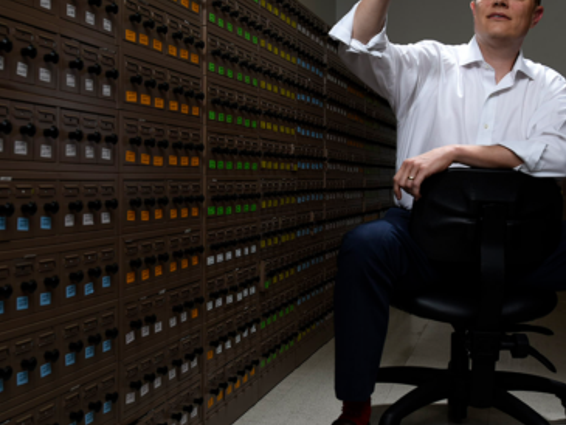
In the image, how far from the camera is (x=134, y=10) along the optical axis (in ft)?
5.00

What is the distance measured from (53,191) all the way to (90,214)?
136mm

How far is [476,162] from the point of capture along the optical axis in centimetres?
165

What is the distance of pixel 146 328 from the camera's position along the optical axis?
160 cm

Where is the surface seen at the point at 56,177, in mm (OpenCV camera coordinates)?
(-471, -75, 1281)

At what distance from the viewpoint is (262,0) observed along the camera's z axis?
230cm

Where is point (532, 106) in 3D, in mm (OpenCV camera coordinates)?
(813, -346, 1845)

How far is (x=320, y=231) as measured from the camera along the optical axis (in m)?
3.00

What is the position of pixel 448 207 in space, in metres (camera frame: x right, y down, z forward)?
(0.42, -0.01, 1.47)

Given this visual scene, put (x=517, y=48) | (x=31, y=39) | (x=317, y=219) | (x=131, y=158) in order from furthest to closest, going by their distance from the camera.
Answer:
(x=317, y=219) > (x=517, y=48) > (x=131, y=158) > (x=31, y=39)

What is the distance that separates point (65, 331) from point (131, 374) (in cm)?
28

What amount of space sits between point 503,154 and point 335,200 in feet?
5.30

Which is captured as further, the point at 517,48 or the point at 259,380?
the point at 259,380

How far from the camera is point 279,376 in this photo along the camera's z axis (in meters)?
2.51

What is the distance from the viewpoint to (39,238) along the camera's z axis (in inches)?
48.7

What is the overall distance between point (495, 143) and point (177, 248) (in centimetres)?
102

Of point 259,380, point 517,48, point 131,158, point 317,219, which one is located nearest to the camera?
point 131,158

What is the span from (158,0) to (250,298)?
1.10 m

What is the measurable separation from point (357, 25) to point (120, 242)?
2.92 feet

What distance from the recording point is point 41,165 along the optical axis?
1.23 m

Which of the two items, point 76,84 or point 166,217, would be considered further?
point 166,217

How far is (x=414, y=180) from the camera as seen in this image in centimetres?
155

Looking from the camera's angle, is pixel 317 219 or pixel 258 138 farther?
pixel 317 219
